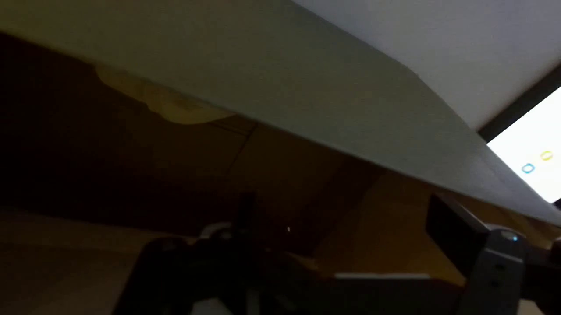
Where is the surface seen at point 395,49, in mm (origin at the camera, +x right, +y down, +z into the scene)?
(142, -137, 402)

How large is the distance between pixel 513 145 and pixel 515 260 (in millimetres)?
577

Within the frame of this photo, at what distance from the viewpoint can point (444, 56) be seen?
0.422 m

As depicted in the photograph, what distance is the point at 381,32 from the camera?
1.260 ft

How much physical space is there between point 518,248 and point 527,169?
1.897ft

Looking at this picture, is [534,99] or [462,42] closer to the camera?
[462,42]

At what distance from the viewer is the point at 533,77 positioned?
479 millimetres

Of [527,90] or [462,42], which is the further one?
[527,90]

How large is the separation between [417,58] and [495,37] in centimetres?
10.3

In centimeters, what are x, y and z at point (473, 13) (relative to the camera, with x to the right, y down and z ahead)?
(22.9, -17.5, 38.6)

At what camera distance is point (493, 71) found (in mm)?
454

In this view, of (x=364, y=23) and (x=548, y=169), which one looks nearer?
(x=364, y=23)

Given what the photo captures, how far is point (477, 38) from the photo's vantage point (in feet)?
1.345

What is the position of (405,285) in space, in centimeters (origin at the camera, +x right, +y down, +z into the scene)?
(3.5, 3.7, 9.2)

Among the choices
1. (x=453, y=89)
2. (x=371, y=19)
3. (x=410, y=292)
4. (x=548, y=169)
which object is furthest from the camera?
(x=548, y=169)

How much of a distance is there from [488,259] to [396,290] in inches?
1.19

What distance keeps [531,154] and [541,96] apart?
0.103 m

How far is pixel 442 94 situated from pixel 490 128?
15.5 centimetres

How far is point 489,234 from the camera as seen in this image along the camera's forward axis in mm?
118

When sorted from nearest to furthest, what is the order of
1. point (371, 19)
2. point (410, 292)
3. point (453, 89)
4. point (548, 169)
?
point (410, 292) < point (371, 19) < point (453, 89) < point (548, 169)

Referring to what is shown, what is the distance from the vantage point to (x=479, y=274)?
8.8 centimetres

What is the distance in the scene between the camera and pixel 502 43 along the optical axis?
0.423 metres

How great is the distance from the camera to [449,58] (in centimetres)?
42.6
